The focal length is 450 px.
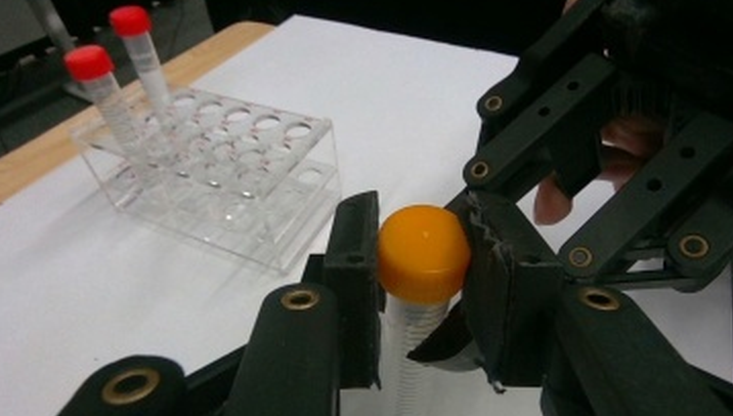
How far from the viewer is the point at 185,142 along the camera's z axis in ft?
0.93

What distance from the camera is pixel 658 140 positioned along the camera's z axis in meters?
0.15

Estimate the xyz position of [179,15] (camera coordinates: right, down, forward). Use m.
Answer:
(-0.926, -0.951, 2.236)

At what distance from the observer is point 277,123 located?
0.29 m

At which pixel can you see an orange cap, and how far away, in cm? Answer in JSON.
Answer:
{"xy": [422, 251], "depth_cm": 9.8}

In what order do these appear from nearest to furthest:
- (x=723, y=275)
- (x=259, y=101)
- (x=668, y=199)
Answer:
(x=668, y=199), (x=723, y=275), (x=259, y=101)

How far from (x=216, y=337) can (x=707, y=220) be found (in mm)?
246

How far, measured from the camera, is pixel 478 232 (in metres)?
0.09

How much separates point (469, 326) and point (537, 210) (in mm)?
72

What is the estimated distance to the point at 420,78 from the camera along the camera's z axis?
18.20 inches

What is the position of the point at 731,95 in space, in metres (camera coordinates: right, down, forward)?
(0.084, -0.026, 0.099)

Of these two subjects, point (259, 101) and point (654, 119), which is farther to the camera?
point (259, 101)

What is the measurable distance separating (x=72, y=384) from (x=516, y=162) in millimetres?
262

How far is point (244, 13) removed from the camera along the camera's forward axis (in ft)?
4.72

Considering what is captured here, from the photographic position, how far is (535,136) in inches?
4.89

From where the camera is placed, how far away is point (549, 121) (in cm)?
12.4

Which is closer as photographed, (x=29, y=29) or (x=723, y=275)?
(x=723, y=275)

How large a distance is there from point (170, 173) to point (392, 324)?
204mm
